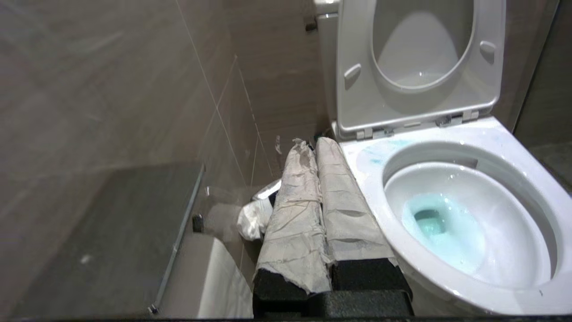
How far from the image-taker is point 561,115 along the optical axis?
103.3 cm

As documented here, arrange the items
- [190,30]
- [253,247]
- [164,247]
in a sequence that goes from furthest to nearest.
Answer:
[253,247]
[190,30]
[164,247]

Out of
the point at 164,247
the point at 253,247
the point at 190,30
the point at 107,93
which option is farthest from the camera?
the point at 253,247

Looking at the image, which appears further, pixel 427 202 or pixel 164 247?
pixel 427 202

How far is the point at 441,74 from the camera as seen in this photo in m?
0.692

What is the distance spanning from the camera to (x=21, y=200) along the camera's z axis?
0.738 feet

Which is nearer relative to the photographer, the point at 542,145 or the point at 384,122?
the point at 384,122

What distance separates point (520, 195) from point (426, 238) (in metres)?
0.216

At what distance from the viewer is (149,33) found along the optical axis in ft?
1.434

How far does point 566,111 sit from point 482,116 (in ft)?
1.960

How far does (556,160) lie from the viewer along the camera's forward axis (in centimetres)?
106.0

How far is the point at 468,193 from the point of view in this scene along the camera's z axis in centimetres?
69.4

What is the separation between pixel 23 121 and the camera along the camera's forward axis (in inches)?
9.17

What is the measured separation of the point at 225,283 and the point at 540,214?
58.3 centimetres

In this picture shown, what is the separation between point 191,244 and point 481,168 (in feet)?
2.171

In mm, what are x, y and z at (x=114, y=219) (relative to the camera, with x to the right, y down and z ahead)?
(-168, 54, 283)

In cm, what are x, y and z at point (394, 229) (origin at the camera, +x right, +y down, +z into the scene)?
(19.3, 11.5, 51.4)

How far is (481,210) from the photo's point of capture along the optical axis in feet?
2.162

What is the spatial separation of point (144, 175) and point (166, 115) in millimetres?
163

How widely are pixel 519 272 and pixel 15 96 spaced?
0.747 m

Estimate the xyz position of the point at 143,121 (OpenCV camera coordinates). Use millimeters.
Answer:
(-194, -58, 395)

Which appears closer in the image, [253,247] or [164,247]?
[164,247]

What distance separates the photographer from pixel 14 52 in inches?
9.18
